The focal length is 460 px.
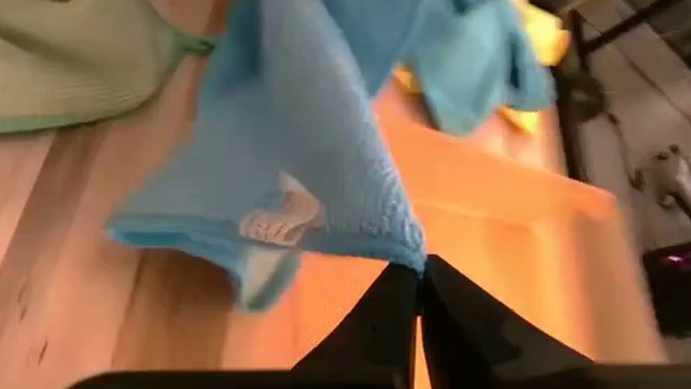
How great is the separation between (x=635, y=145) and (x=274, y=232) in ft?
11.972

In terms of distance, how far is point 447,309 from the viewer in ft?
0.251

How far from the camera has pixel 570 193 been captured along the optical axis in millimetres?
339

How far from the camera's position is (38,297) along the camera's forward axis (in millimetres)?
175

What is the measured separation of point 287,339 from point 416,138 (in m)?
0.124

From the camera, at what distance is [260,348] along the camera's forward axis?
21.6 cm

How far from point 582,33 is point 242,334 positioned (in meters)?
3.690

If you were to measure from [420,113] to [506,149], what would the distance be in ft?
0.329

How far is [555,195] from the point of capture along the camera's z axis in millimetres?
341

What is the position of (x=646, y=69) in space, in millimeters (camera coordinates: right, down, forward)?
(2626, -1091, 3796)

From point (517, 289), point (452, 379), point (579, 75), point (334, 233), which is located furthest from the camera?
point (579, 75)

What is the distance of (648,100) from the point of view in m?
3.569

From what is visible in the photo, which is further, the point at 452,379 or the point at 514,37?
the point at 514,37

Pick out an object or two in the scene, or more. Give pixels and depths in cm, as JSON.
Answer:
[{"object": "towel", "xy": [402, 246], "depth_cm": 10.0}]

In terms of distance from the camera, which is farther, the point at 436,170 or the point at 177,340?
the point at 436,170

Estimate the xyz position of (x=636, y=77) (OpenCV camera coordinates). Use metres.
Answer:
(2.395, -0.959, 3.587)

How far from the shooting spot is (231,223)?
0.453ft

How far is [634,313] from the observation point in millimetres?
331
